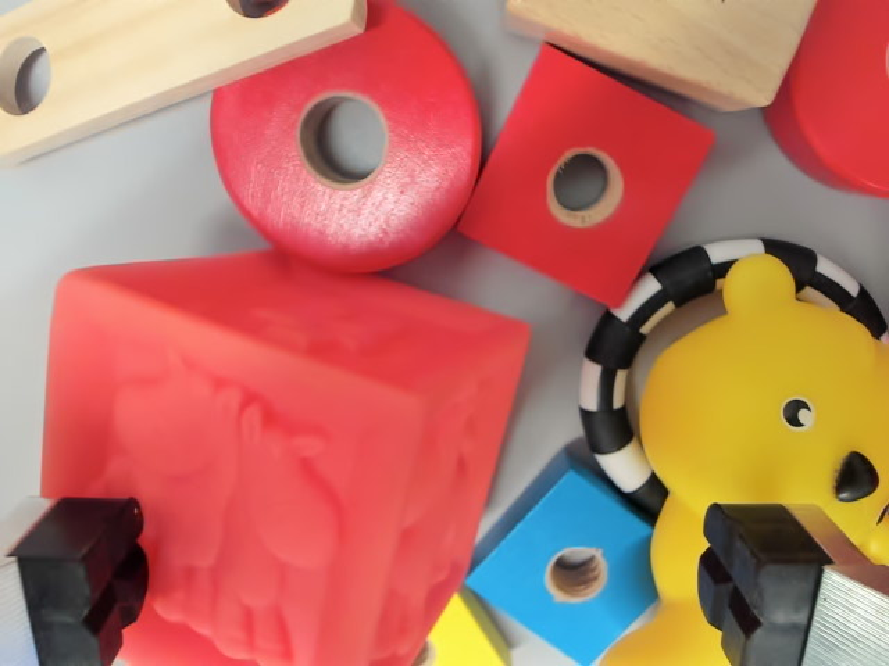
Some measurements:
[request] Suppose a light puff of air blows the yellow rubber bear slightly toward the camera's left. Do the yellow rubber bear and the red holed square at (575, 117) end up closer together or further apart?
[reply] Closer together
[request] Trading the positions of the yellow rubber bear and the red holed square, which of them, the red holed square or the yellow rubber bear, moves to the right?
[reply] The red holed square
[request] Which side of the photo, bottom or top, should a crop start from so that the red holed square disappears before the yellow rubber bear?
[reply] Top
